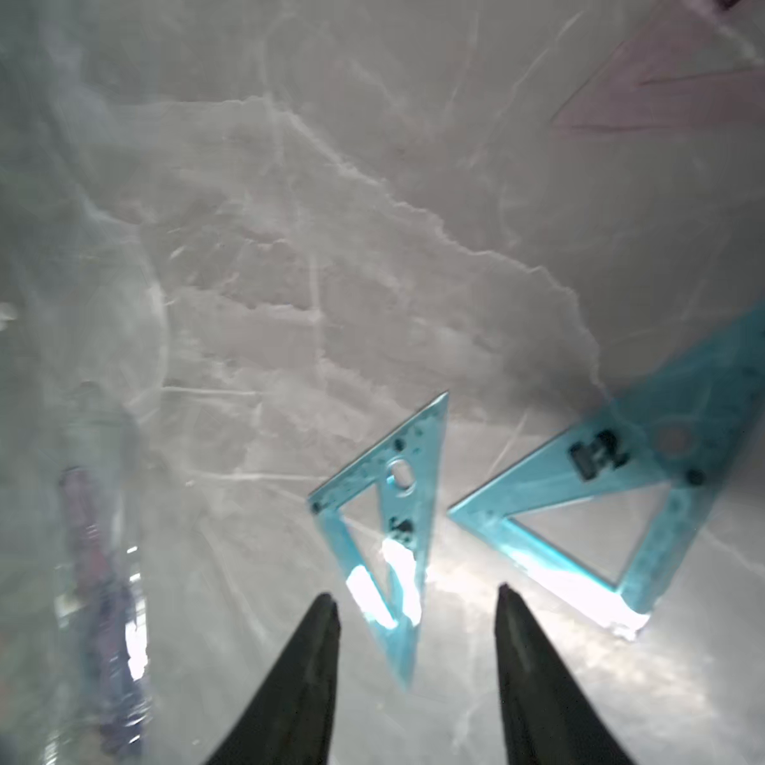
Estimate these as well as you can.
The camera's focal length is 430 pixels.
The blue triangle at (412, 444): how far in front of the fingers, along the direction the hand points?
6.8 centimetres.
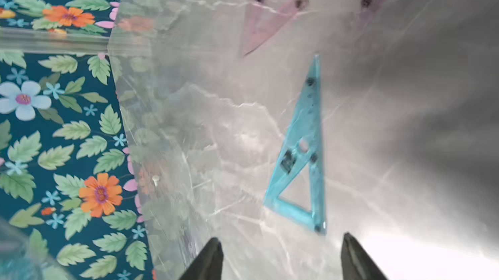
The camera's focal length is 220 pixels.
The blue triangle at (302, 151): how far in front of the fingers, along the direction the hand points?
7.6 centimetres.
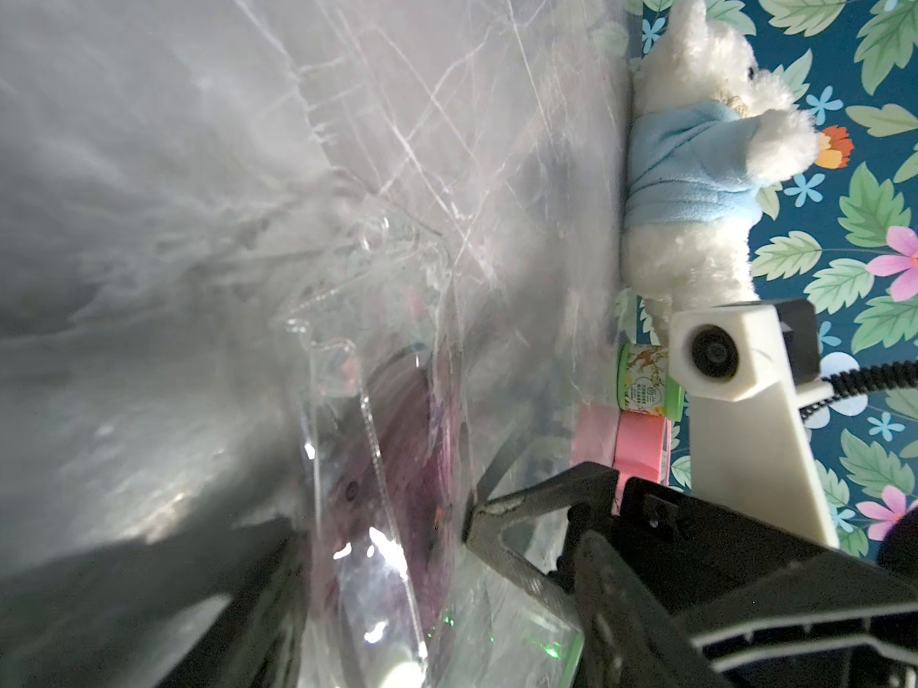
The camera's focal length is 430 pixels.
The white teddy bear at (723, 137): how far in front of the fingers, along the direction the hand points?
26.5 centimetres.
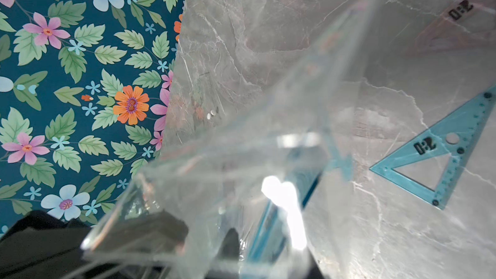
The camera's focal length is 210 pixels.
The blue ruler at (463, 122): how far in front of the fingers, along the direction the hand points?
10.6 centimetres.
